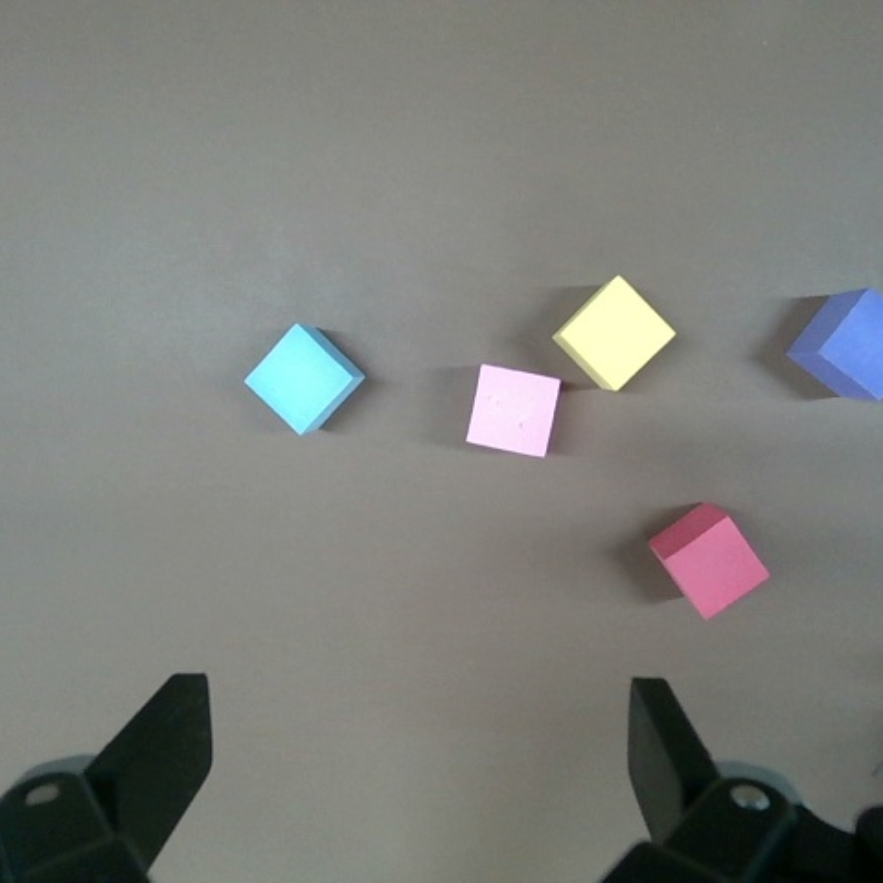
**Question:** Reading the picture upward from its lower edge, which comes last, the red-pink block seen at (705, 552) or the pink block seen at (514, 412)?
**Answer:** The pink block

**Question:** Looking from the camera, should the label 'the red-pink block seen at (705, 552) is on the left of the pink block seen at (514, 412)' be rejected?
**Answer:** Yes

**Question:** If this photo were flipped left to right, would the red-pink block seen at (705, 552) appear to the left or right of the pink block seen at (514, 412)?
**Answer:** Left

